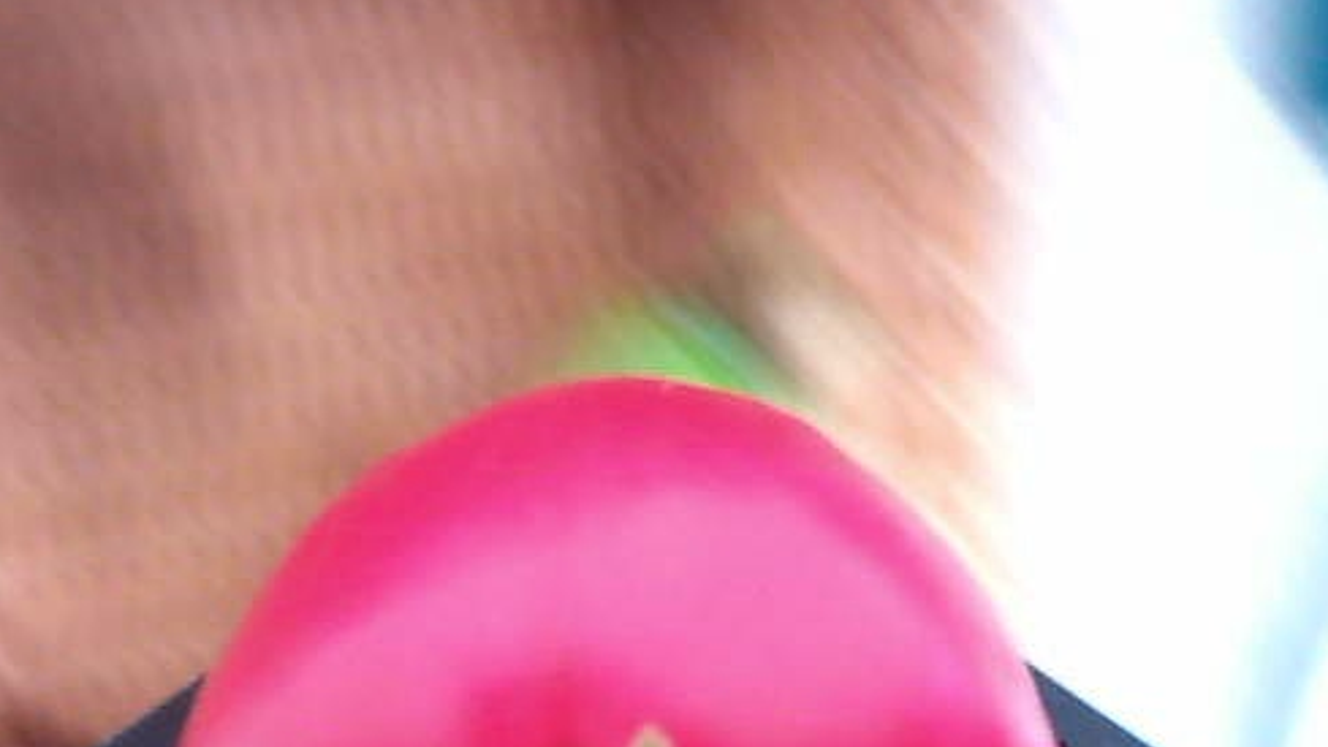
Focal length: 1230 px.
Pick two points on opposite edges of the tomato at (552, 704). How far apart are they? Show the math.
True span ≈ 5.9 cm
Edge pixels: (196, 704), (1041, 704)
Span in pixels = 1041 − 196 = 845 px
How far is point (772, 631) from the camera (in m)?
0.079
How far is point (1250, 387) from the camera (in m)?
0.238
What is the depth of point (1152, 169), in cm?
22.6
